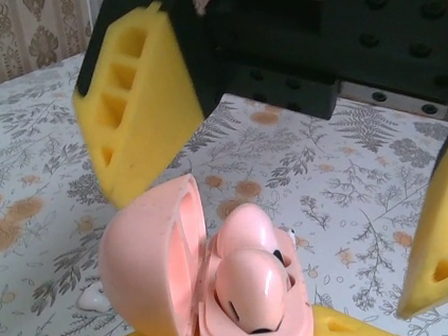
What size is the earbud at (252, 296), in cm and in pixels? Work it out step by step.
Actual size ≈ 1.4 cm
Opposite edges: (252, 248), (252, 333)
Size in the image = 333 - 248 = 85 px
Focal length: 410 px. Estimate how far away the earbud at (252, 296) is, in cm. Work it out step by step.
Distance = focal length * actual size / size in the image = 410 * 1.4 / 85 = 6.8 cm
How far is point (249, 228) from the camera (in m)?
0.09
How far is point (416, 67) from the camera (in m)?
0.14
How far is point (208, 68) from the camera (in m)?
0.17
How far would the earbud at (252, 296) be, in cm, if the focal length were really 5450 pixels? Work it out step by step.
Distance = focal length * actual size / size in the image = 5450 * 1.4 / 85 = 89.8 cm
